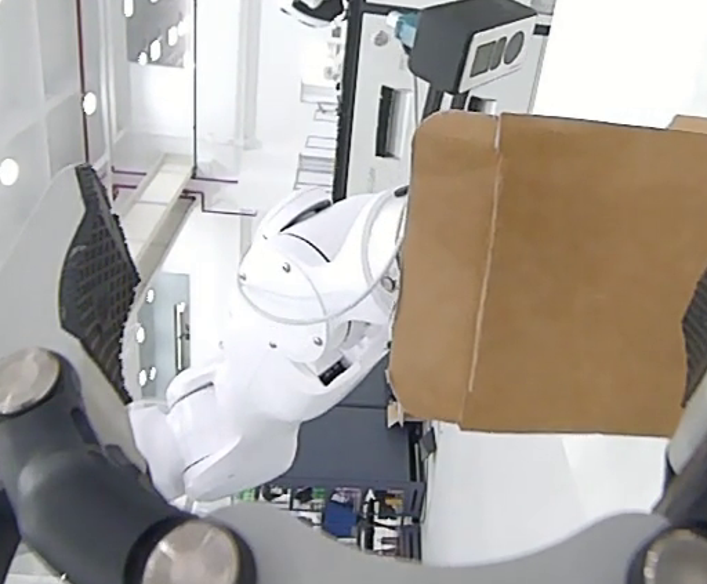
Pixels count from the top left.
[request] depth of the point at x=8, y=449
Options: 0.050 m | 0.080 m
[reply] 0.080 m
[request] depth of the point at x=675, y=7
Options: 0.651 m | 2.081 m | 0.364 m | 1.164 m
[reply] 0.364 m
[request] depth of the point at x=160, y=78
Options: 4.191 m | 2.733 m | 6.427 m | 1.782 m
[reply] 6.427 m
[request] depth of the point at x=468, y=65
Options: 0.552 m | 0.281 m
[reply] 0.281 m
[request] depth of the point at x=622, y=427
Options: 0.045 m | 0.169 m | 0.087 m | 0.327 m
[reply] 0.169 m
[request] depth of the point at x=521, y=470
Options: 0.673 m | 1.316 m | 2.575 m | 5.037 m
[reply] 2.575 m
